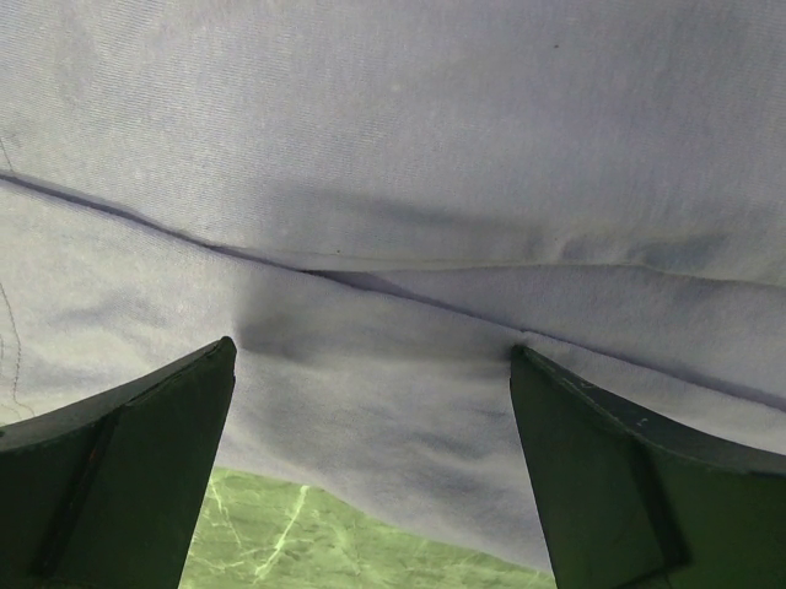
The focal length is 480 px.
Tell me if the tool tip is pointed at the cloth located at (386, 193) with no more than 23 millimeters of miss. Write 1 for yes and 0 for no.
0
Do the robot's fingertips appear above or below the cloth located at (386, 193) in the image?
below
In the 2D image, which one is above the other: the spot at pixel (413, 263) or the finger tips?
the spot at pixel (413, 263)
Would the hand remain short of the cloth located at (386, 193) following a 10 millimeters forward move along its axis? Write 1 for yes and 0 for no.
1
